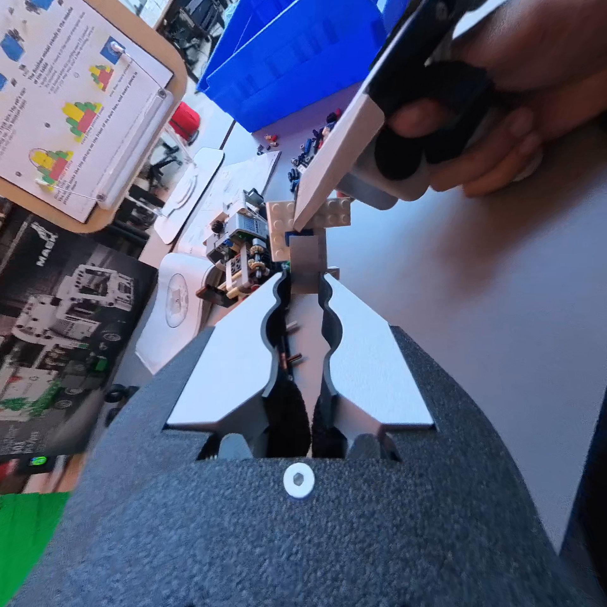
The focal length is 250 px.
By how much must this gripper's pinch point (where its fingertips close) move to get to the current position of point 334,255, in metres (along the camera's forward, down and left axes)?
(0.096, -0.032, -0.031)

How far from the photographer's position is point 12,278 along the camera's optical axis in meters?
0.37

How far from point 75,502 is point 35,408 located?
52.4 cm

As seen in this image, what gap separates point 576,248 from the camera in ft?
0.47

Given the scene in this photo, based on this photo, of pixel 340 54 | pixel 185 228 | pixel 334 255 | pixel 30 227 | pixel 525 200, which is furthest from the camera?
pixel 185 228

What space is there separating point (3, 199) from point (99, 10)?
6927 mm

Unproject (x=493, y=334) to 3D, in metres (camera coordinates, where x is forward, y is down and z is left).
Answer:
(0.153, 0.019, -0.114)

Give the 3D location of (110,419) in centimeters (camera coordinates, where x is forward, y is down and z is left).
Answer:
(39.7, 18.0, 30.1)

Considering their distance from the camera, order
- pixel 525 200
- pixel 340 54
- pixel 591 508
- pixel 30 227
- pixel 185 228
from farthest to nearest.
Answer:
pixel 185 228
pixel 30 227
pixel 340 54
pixel 525 200
pixel 591 508

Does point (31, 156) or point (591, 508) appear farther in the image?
point (31, 156)

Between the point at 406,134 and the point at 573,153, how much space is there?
4.98 inches

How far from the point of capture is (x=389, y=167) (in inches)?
5.18

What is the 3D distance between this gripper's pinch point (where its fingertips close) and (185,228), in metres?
0.45

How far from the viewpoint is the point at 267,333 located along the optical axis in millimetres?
95

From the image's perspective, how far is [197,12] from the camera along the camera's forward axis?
3.39 metres

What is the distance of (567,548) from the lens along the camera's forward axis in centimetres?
11.3

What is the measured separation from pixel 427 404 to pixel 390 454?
17 mm

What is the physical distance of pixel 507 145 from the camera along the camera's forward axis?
0.471ft

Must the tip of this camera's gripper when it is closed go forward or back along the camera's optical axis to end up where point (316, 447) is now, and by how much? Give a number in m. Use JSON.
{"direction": "forward", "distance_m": 0.039}

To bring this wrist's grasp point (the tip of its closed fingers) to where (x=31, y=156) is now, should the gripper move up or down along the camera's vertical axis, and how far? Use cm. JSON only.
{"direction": "up", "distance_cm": 21.0}

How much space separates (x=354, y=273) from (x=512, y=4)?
0.534 feet

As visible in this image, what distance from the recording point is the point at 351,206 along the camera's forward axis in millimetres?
258

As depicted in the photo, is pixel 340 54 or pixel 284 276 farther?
pixel 340 54

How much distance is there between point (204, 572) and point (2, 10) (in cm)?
67.9

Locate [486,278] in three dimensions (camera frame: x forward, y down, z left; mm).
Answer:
(166, -16, -119)

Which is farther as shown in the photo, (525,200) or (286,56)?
(286,56)

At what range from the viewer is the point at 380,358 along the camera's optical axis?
0.08 m
